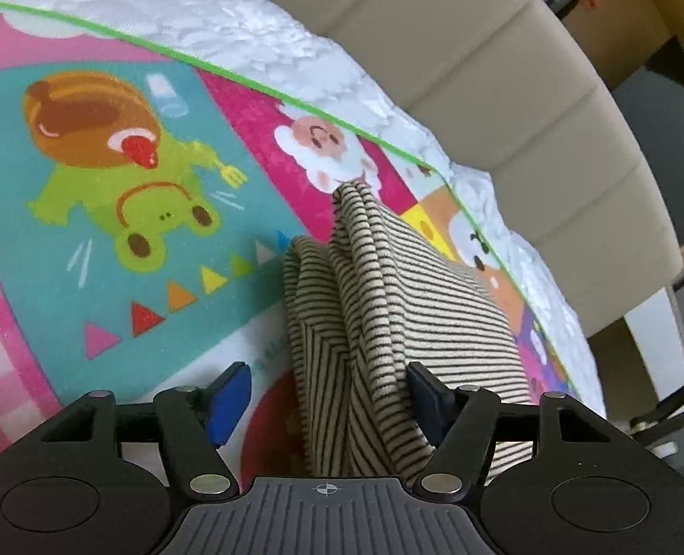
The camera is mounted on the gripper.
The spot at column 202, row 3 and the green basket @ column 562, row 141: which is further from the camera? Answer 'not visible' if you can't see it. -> not visible
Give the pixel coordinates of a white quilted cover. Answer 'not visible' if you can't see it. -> column 272, row 7
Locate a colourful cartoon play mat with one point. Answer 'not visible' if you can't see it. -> column 62, row 269
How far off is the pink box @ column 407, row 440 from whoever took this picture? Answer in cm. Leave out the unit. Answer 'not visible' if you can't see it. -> not visible
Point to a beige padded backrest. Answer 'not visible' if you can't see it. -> column 508, row 86
